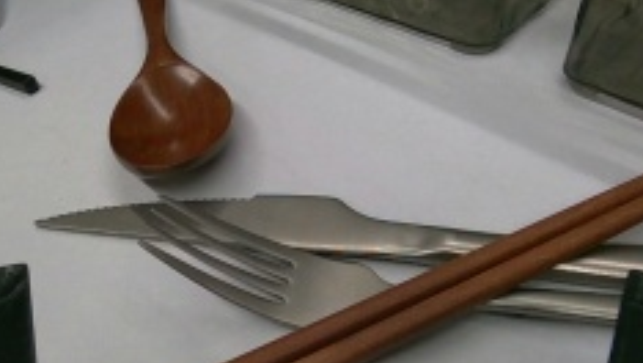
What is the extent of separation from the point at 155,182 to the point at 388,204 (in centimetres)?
7.5

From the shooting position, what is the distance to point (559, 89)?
20.6 centimetres

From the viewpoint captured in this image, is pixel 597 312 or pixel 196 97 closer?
pixel 597 312

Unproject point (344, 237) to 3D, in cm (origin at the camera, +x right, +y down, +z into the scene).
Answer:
(0.6, 1.6, 16.5)

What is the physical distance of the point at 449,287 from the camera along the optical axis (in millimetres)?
141

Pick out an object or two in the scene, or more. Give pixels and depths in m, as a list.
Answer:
- wooden chopsticks [388,323]: 0.135 m

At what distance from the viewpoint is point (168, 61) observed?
0.217 m

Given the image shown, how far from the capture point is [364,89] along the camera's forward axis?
0.708ft

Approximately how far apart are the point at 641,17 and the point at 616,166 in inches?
1.59

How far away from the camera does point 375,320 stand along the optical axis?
136 millimetres

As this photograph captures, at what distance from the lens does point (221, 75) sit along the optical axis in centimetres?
23.1

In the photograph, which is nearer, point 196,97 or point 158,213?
point 158,213

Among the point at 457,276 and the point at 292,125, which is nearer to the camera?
the point at 457,276

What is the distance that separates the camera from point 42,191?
0.194 meters

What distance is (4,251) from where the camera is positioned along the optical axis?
175mm

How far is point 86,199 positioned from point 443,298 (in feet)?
0.388

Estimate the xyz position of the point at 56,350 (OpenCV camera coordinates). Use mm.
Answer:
(-70, 45, 148)

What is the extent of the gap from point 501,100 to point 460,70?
2.1 centimetres
